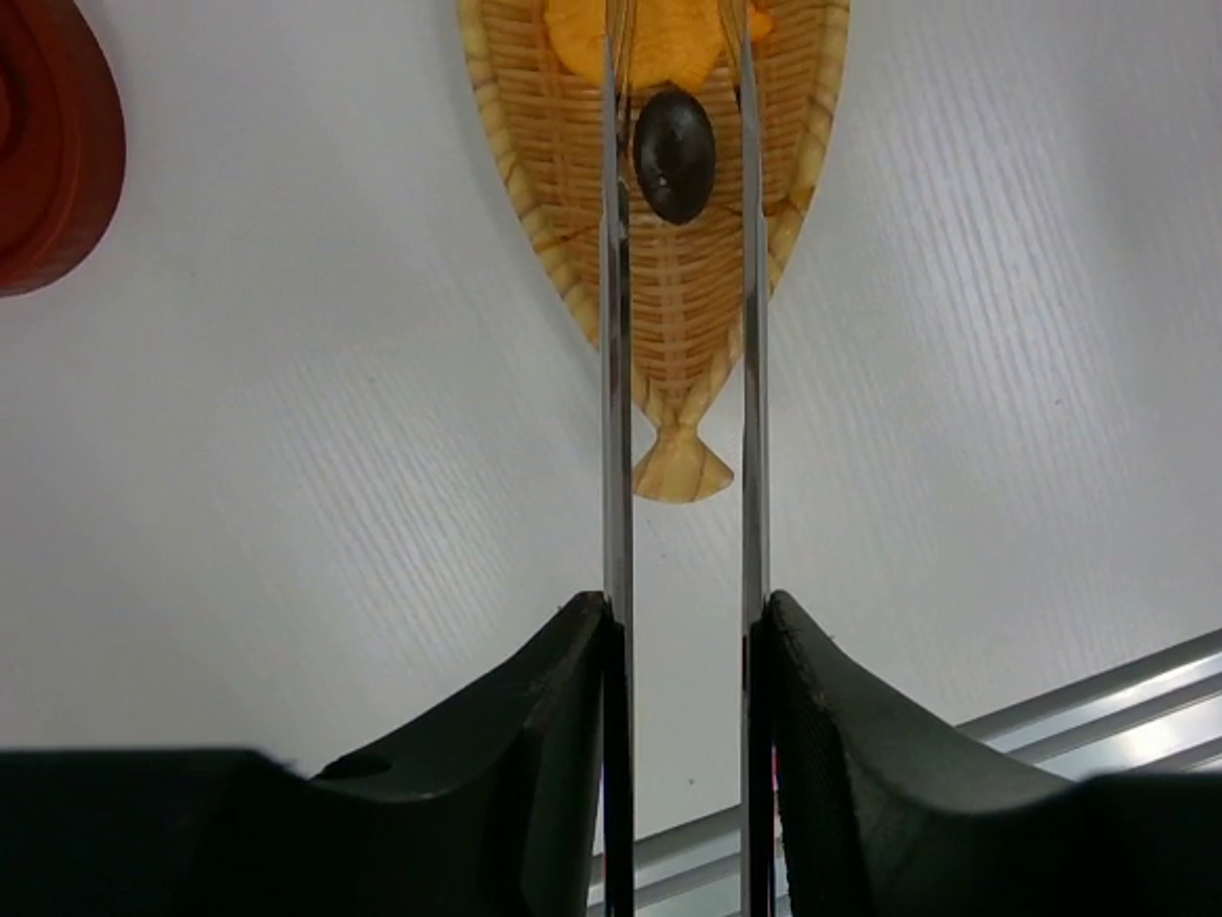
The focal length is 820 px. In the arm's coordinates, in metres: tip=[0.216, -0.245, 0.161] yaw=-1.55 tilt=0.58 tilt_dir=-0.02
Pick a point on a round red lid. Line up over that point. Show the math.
Round red lid: pixel (57, 99)
Where the gripper would land: (677, 481)
Gap right in the image ~ -0.183 m
Gap up in the image ~ 0.110 m
Image right, in the arm's axes = (cos(yaw), sin(yaw)) = (cos(-1.55), sin(-1.55)) = (0.021, -1.000)
Image up, in the arm's axes = (-sin(yaw), cos(yaw)) = (1.000, 0.021)
Move = gap right * image right + gap up * image up = -0.183 * (0.021, -1.000) + 0.110 * (1.000, 0.021) = (0.106, 0.185) m
Target = tip + move = (0.216, -0.245) + (0.106, 0.185) = (0.322, -0.060) m
Distance to move = sqrt(0.106**2 + 0.185**2) = 0.213 m
Lined up before the move (within 0.02 m)? 0.213 >= 0.02, so no
